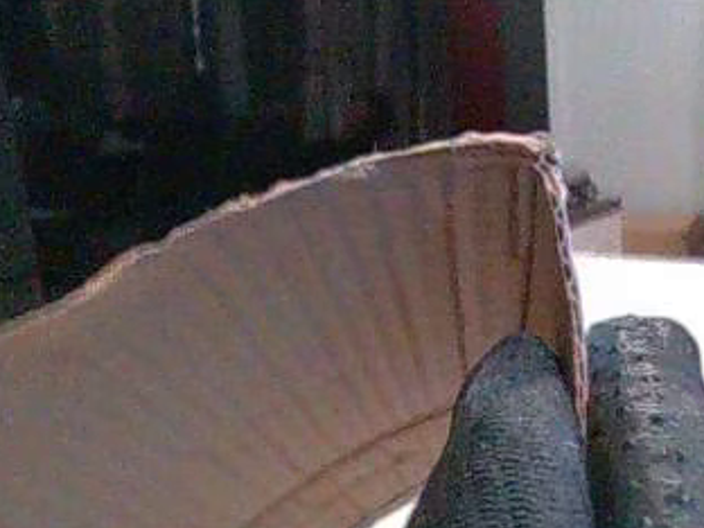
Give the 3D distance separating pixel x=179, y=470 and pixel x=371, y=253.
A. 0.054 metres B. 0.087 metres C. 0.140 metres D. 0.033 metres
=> A.
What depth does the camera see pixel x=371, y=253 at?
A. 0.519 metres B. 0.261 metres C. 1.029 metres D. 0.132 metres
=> D.
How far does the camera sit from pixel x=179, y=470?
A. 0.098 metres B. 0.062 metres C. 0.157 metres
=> C.
